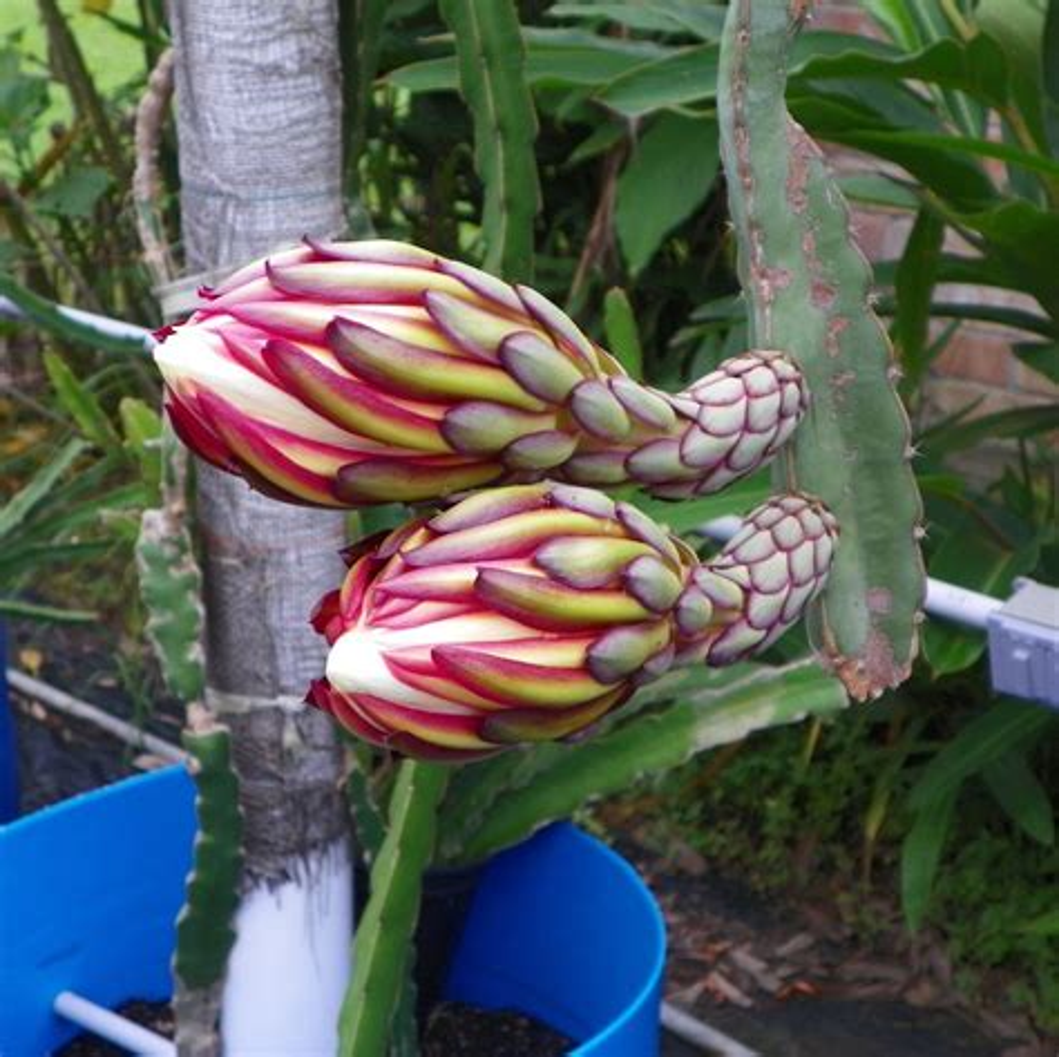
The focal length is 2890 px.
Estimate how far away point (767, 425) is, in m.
1.070
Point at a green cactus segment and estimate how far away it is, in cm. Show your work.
Pixel: (646, 751)
Endpoints: (445, 841), (829, 675)
Apparent span = sqrt((829 - 445)^2 + (841 - 675)^2) = 418 px
Real span: about 24.8 cm
Depth = focal length * real span / apparent span = 2890 * 24.8 / 418 = 171.5 cm
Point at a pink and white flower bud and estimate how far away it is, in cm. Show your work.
Pixel: (546, 613)
Endpoints: (327, 662), (827, 555)
Apparent span = sqrt((827 - 327)^2 + (662 - 555)^2) = 511 px
Real span: about 17.5 cm
Depth = focal length * real span / apparent span = 2890 * 17.5 / 511 = 99.0 cm
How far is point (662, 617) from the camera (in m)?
1.004
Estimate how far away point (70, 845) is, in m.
1.877
